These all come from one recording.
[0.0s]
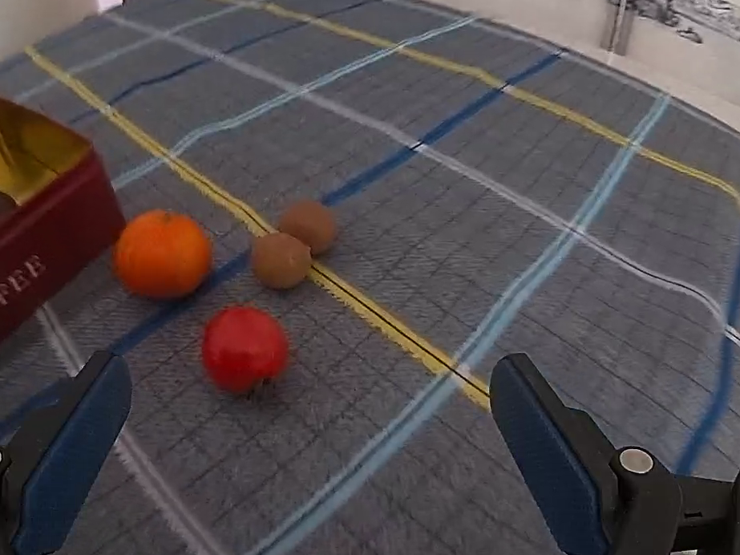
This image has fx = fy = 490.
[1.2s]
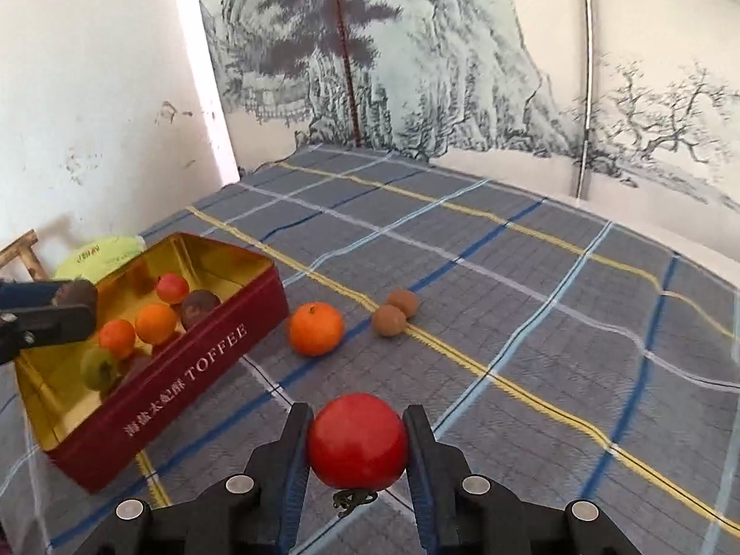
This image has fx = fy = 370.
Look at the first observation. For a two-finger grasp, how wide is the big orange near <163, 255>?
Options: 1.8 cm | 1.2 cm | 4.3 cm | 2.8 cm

4.3 cm

